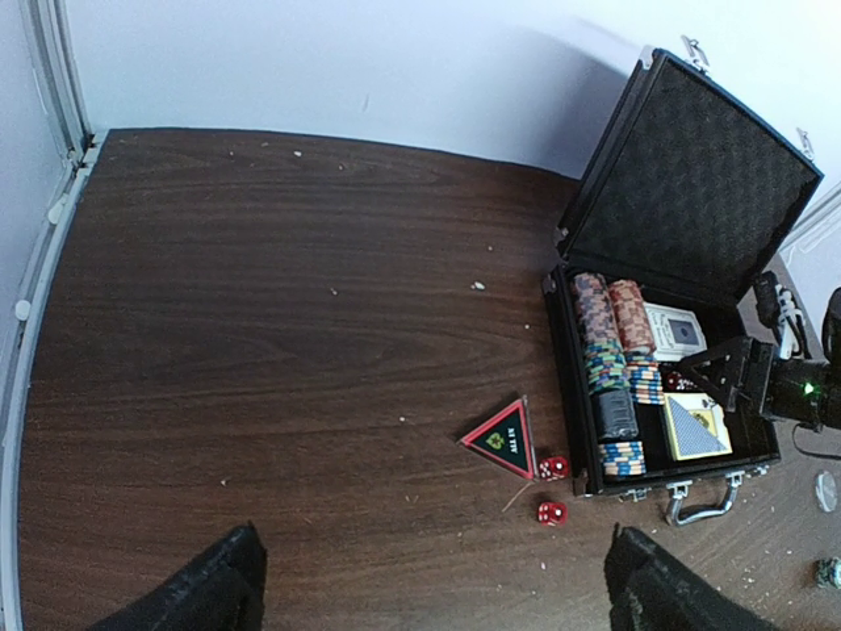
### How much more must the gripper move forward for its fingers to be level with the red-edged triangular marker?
That'd be 0.195 m.

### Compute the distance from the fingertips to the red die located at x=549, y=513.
About 0.241 m straight-line.

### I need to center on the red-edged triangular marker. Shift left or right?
Right, that's it.

